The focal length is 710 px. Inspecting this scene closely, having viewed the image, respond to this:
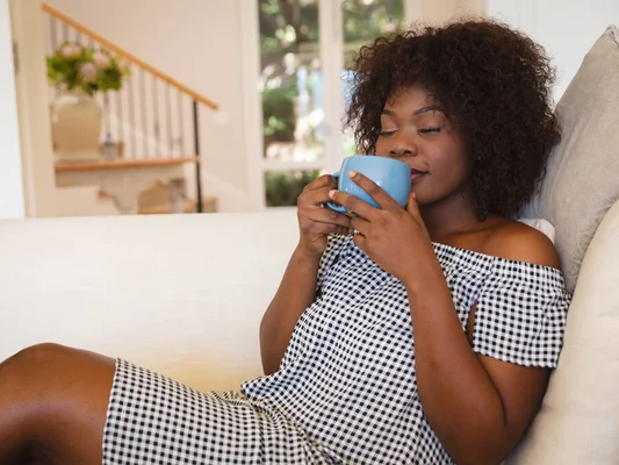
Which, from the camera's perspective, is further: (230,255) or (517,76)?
(230,255)

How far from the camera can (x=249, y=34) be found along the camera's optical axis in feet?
21.4

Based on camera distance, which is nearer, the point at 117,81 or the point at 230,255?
the point at 230,255

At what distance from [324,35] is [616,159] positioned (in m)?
5.55

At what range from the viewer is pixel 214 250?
5.21 ft

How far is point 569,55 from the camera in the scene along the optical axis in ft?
6.19

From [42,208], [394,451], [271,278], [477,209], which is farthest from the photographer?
[42,208]

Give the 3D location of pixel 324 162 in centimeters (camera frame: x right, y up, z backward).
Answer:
(14, 65, -657)

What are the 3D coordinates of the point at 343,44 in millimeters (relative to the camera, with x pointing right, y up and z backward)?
(299, 1666, -6347)

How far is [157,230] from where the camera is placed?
5.28 ft

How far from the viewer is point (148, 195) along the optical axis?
580cm

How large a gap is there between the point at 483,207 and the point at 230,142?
5.64 metres

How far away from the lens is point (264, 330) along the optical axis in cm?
131

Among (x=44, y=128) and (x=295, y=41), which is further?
(x=295, y=41)

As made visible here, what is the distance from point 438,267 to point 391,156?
0.23 metres

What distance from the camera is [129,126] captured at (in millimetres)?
6884

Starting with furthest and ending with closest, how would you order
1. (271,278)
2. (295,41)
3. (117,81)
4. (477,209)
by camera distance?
(295,41) > (117,81) > (271,278) > (477,209)

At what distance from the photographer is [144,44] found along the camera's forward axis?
668 cm

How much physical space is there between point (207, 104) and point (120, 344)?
4814 millimetres

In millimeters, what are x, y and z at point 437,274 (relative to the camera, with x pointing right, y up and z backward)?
(183, -61, -1023)

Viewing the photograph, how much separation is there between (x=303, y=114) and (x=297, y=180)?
0.61 m

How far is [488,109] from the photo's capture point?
118 centimetres

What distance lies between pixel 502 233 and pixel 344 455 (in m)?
0.42
